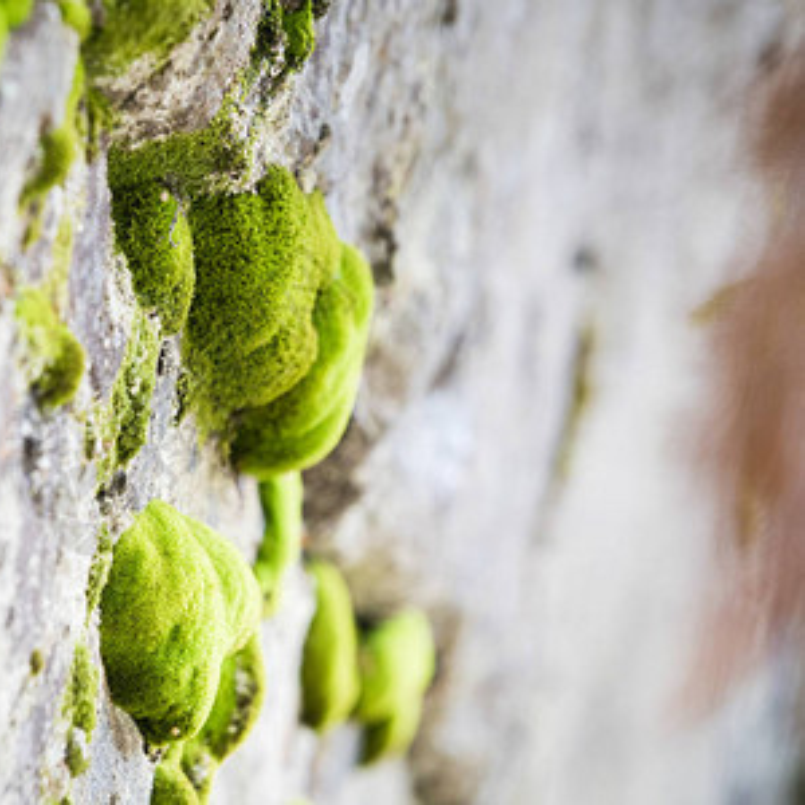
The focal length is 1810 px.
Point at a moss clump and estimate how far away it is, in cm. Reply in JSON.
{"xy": [256, 291], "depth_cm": 30.1}
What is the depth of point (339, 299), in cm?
33.0
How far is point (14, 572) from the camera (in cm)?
24.1
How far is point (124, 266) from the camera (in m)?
0.27
